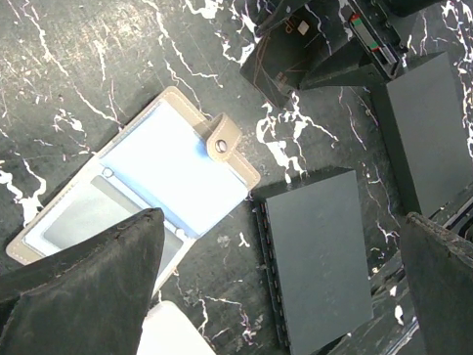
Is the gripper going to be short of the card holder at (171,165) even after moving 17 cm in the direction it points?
no
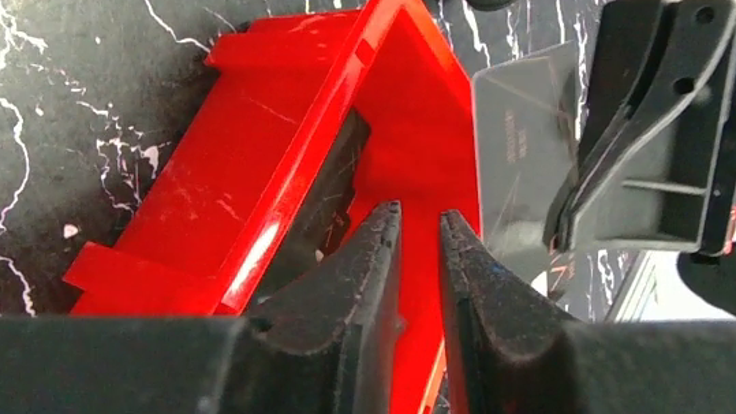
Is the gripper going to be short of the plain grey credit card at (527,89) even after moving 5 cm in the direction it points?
no
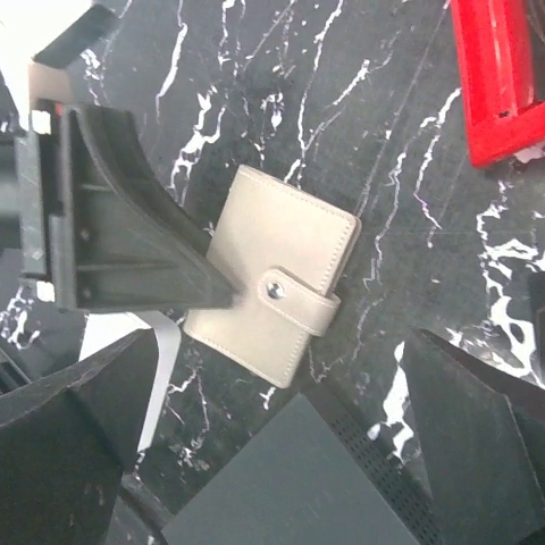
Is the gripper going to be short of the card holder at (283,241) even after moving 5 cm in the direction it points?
yes
